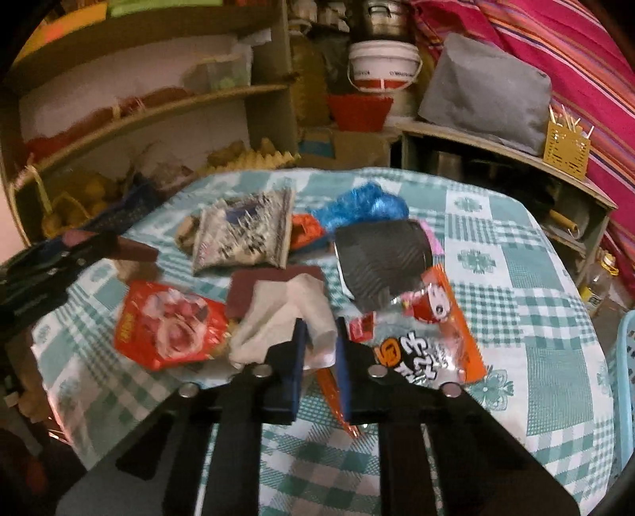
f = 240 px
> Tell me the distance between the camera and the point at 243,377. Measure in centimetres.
7.2 centimeters
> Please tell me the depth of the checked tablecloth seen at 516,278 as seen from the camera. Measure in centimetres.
19.7 centimeters
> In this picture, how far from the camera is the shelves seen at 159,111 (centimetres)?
40.6 centimeters
